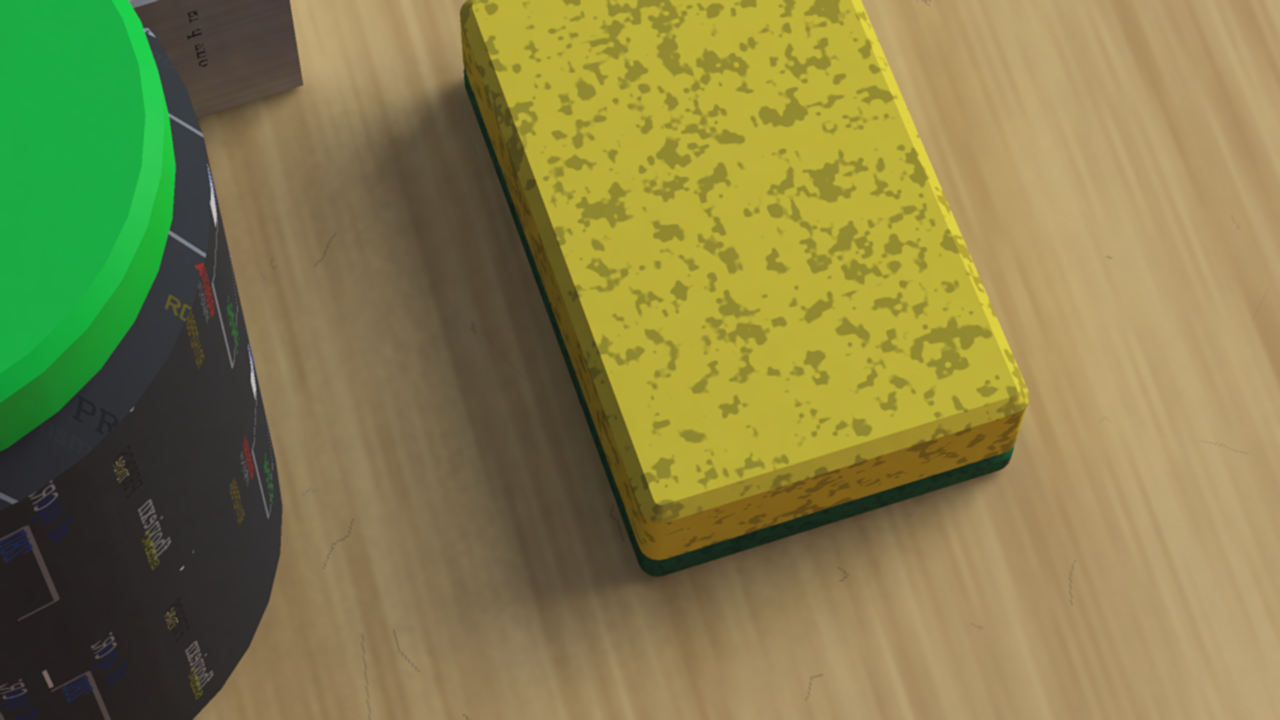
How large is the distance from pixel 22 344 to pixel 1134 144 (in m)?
0.221

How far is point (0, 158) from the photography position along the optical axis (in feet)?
1.217

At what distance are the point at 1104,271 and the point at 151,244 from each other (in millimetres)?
189

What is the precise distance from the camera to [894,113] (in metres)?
0.493

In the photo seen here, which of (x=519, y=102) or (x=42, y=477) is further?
(x=519, y=102)

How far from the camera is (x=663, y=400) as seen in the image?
1.550 feet

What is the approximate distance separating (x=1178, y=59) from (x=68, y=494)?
0.732 ft

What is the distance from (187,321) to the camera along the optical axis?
0.386m

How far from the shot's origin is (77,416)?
37.6 cm

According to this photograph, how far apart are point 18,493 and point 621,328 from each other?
0.413 feet

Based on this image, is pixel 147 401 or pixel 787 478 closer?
pixel 147 401

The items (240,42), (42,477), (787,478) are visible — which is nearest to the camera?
(42,477)

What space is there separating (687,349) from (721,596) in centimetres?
3.9

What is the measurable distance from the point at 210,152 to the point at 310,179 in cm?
1.7

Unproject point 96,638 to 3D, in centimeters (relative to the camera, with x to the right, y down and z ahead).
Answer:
(-7.1, 3.7, 42.1)

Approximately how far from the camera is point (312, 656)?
1.578 ft

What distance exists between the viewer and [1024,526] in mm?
492

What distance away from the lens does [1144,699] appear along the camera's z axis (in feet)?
1.576

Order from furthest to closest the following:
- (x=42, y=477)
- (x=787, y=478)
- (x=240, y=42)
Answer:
(x=240, y=42) > (x=787, y=478) > (x=42, y=477)

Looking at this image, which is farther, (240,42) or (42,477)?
(240,42)

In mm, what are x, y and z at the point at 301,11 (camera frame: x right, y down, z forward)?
(-56, -57, 528)

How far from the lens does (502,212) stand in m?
0.513

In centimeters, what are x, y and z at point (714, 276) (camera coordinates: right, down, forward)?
(1.1, -1.3, 48.1)
